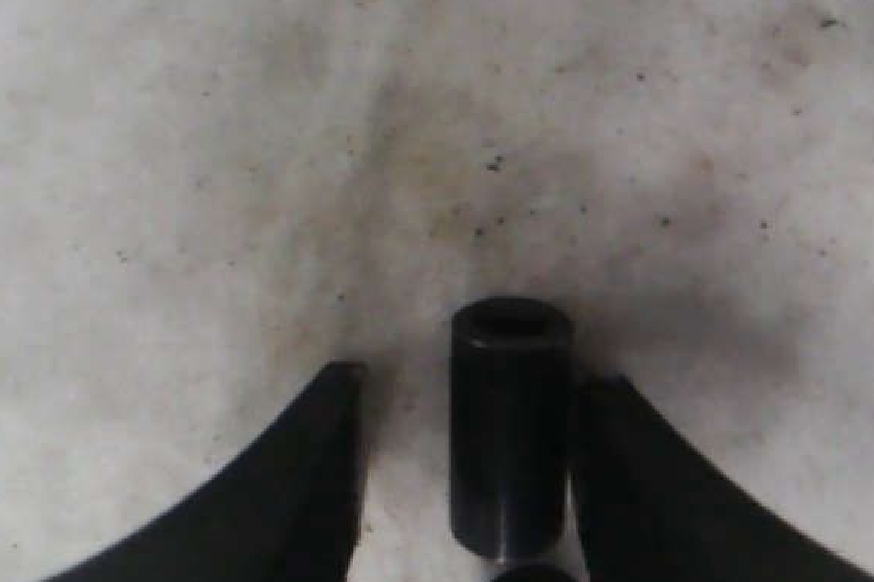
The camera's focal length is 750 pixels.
Compute the real length of the short black cylindrical sleeve.
[1] 3.8 centimetres
[2] 2.0 centimetres
Answer: [1] 3.8 centimetres
How wide is the short black cylindrical sleeve from the gripper's point of view? (in cm)
Answer: 1.8 centimetres
What's the depth of the short black cylindrical sleeve in this frame?
[1] 10.7 centimetres
[2] 6.6 centimetres
[3] 4.0 centimetres
Answer: [1] 10.7 centimetres
